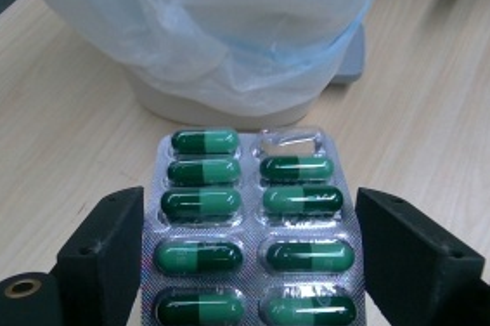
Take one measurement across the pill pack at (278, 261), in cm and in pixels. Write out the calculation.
True size ≈ 5.0 cm
Endpoints: (142, 261), (361, 261)
Size in pixels = 361 - 142 = 219 px
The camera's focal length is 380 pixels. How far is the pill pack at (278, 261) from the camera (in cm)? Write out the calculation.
Distance from the camera = focal length · true size / size in pixels = 380 · 5.0 / 219 = 8.7 cm
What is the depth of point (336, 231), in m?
0.087
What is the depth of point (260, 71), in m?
0.235
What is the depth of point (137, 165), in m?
0.329
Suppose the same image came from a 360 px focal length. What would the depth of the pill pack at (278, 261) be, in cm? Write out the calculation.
Distance from the camera = focal length · true size / size in pixels = 360 · 5.0 / 219 = 8.2 cm
